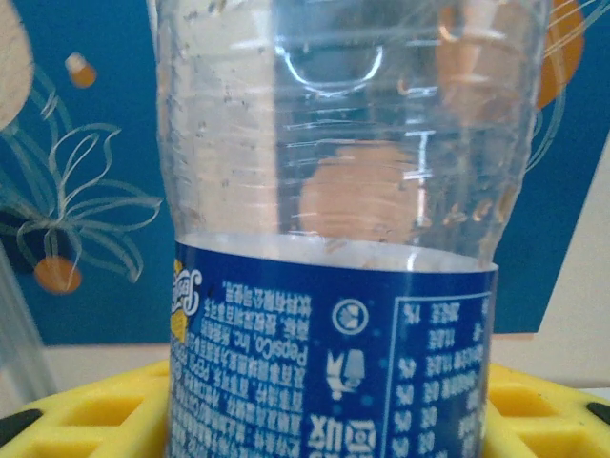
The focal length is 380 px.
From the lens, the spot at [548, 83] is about 43.4 centimetres away.
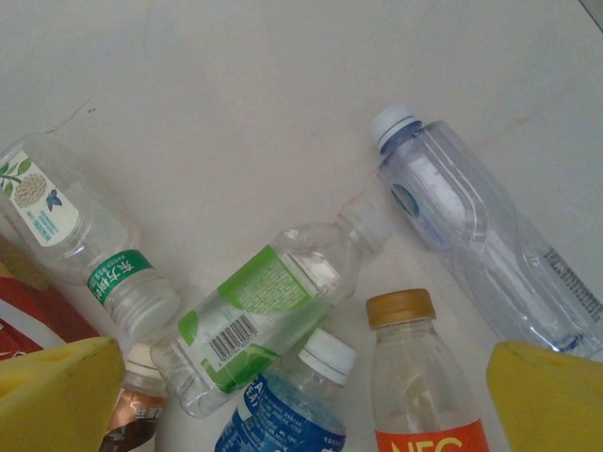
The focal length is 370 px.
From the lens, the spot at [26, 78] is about 34.0 centimetres away.
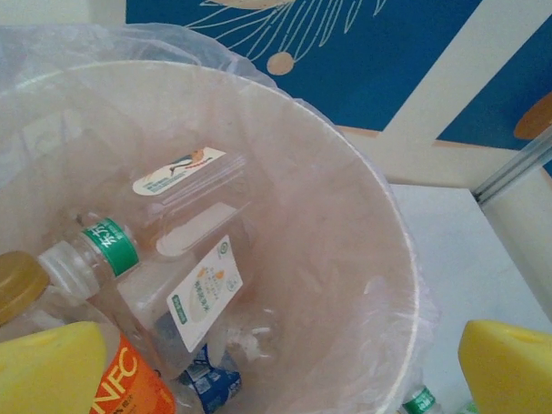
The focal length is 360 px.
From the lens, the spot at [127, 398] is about 20.3 centimetres away.
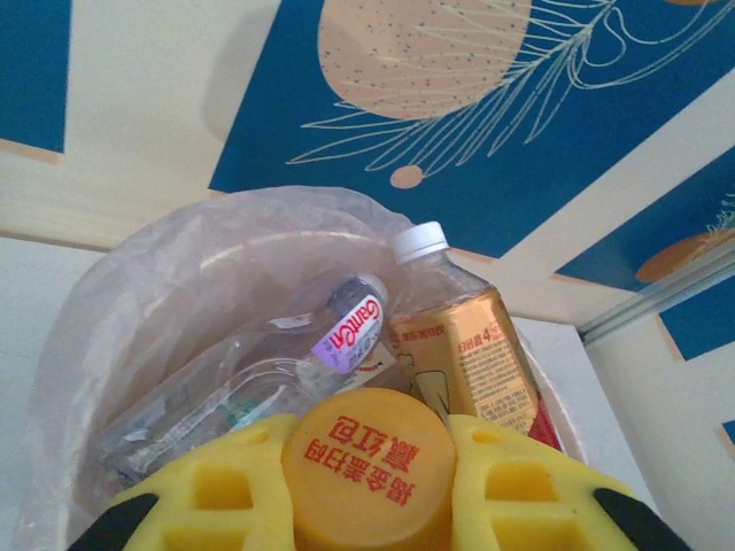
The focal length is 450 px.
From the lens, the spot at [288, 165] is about 44.9 centimetres away.
